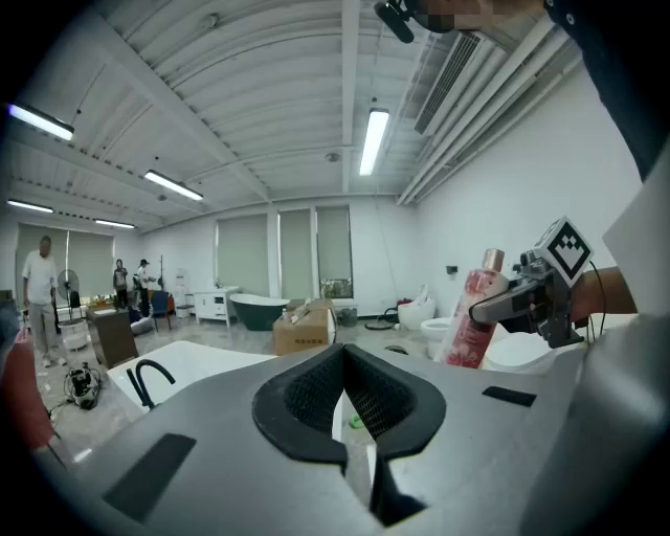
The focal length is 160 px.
1. Need to know the nearer one: the surface at (x=434, y=300) or the surface at (x=407, y=241).
(A) the surface at (x=407, y=241)
(B) the surface at (x=434, y=300)
(B)
2. What is the depth value of the surface at (x=343, y=200)?
(A) 11 feet
(B) 22 feet
(A)
3. How much farther than the surface at (x=209, y=163) is the surface at (x=307, y=280) from the camera?
(A) 1 foot
(B) 2 feet
(C) 3 feet
(D) 5 feet
(D)
4. Under 2 feet from the camera, the surface at (x=412, y=134)?
(A) Yes
(B) No
(B)
5. How long would a straight line from the surface at (x=412, y=134) to the surface at (x=209, y=163) be?
(A) 15 feet
(B) 10 feet
(C) 22 feet
(B)
6. Along the viewing direction, how far away is the surface at (x=244, y=334)?
(A) 6 feet
(B) 18 feet
(C) 8 feet
(D) 12 feet
(C)
7. I'd like to know the distance between the surface at (x=407, y=241) and the surface at (x=244, y=334).
(A) 12 feet
(B) 7 feet
(A)
